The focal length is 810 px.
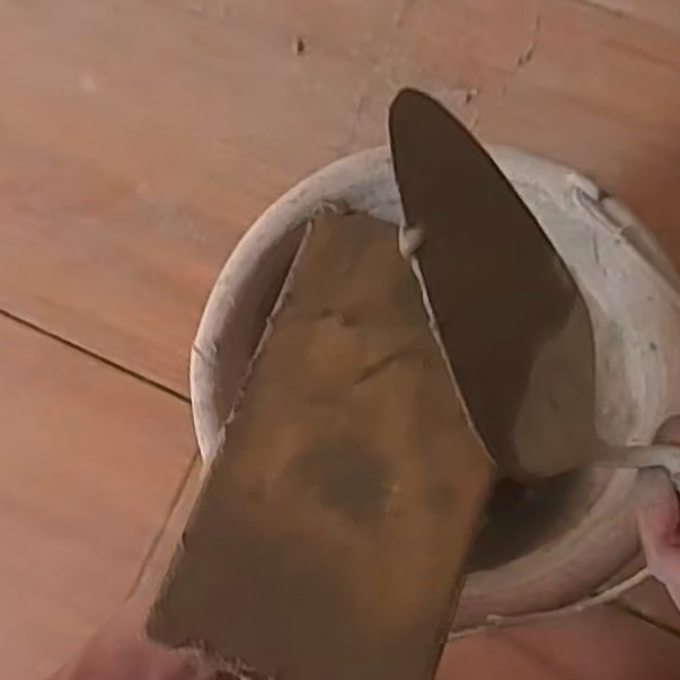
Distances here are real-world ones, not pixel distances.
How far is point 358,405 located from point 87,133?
45.5 cm

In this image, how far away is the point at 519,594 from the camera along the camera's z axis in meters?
0.38

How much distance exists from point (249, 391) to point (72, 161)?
0.44 metres

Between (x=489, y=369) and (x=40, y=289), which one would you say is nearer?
(x=489, y=369)

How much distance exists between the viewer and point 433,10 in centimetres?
63.0

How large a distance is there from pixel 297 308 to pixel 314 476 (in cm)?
6.2

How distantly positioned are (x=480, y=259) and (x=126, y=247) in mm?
404

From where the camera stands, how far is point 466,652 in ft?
1.72

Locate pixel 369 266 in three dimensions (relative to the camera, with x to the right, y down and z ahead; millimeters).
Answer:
(10, -24, 298)

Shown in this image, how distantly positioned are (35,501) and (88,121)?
285 mm

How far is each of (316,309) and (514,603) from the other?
0.632 feet

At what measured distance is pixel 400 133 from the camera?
0.25 metres

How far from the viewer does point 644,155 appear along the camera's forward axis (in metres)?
0.59

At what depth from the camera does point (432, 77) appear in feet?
2.03

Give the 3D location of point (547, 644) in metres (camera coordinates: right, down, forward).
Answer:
(0.139, 0.205, 0.517)

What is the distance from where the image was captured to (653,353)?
41.6 centimetres

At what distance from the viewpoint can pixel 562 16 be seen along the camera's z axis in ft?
2.03

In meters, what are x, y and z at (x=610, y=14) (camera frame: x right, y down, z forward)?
(0.186, -0.217, 0.609)

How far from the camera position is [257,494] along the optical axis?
9.48 inches

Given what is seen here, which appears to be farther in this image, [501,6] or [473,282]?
[501,6]

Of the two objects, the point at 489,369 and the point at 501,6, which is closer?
the point at 489,369
